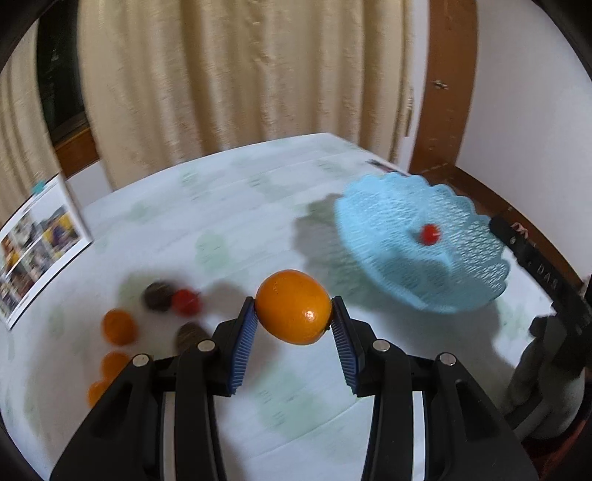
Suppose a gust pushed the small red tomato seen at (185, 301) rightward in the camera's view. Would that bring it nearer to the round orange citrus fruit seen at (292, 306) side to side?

yes

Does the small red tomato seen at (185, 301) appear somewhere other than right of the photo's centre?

yes

